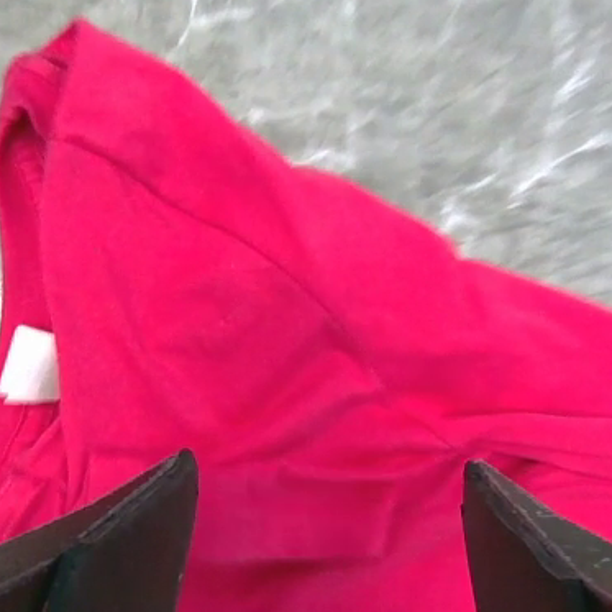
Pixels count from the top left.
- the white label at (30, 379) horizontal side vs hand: left
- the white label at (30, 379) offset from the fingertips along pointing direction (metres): 0.066
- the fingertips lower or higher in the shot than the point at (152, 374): lower
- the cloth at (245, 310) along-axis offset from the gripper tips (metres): 0.111
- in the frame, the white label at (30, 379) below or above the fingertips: above
